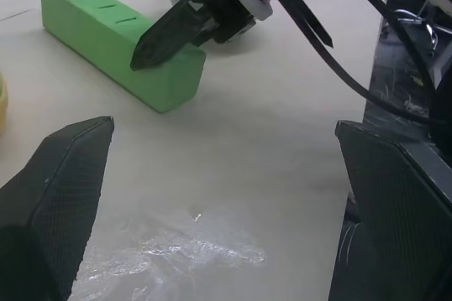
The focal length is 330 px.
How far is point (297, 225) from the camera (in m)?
0.228
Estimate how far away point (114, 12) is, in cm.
29.5
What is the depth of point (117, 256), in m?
0.186
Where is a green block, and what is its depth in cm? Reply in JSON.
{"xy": [88, 20], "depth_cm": 28.7}
